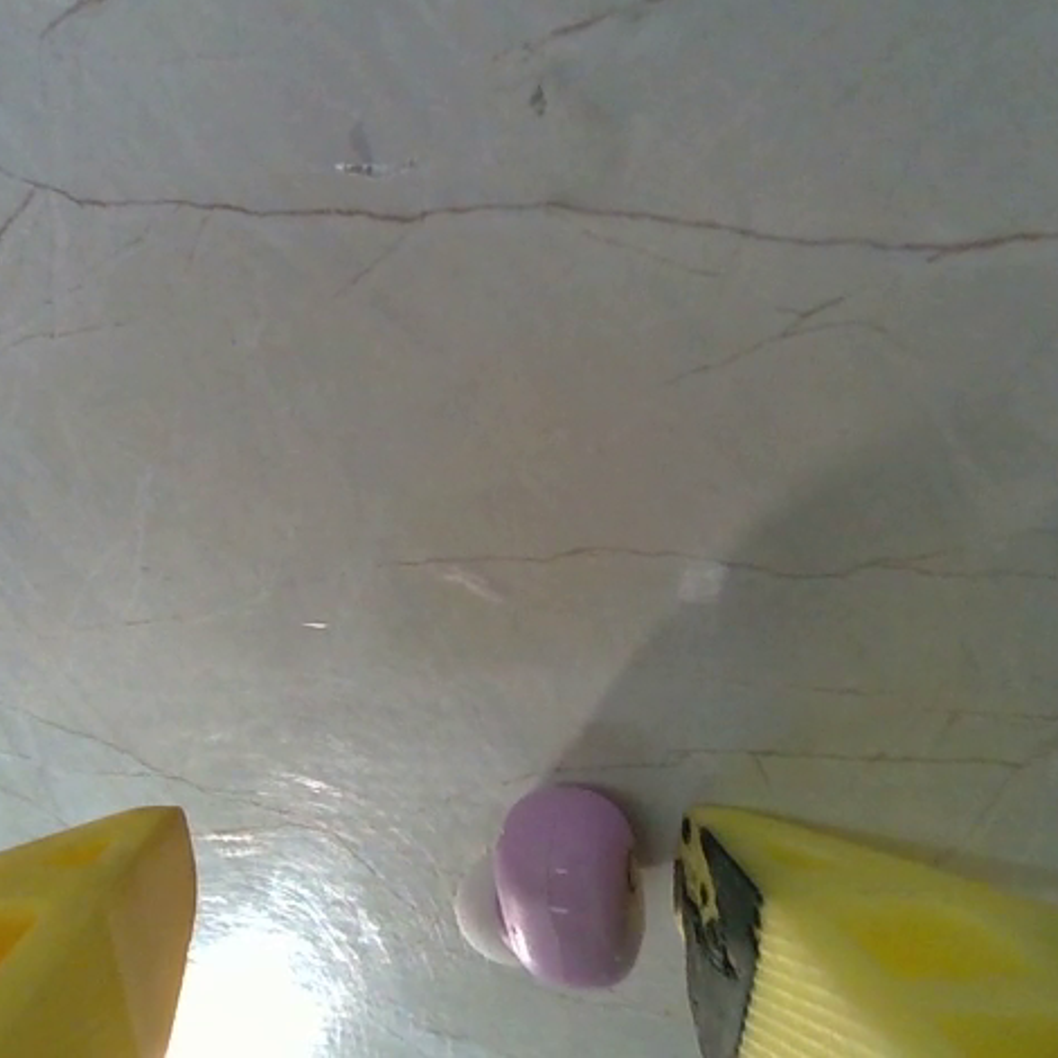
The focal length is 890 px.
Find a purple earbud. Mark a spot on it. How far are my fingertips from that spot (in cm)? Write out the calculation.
Where the fingertips would meet: at (433, 854), depth ≈ 9.3 cm
Purple earbud: at (568, 885), depth ≈ 9.0 cm
Forward = object depth - fingertip depth = 9.0 - 9.3 = -0.3 cm
Right of the fingertips ≈ 1.4 cm
Down from the fingertips ≈ 0.2 cm
Distance = sqrt(forward^2 + right^2 + down^2) = sqrt((-0.3)^2 + 1.4^2 + 0.2^2) = 1.4 cm
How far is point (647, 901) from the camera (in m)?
0.099
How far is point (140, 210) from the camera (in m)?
0.089
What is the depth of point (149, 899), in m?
0.080
